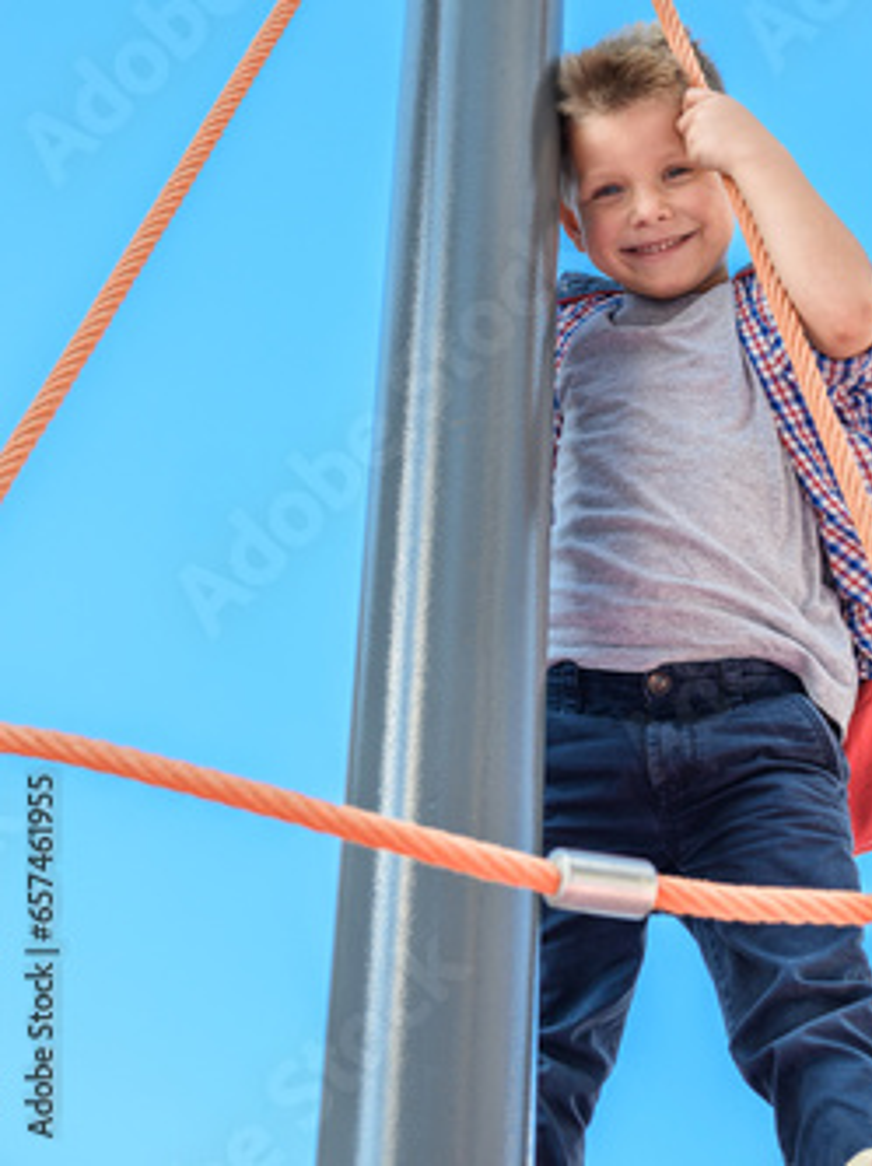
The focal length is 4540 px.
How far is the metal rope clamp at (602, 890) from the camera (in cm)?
281.6
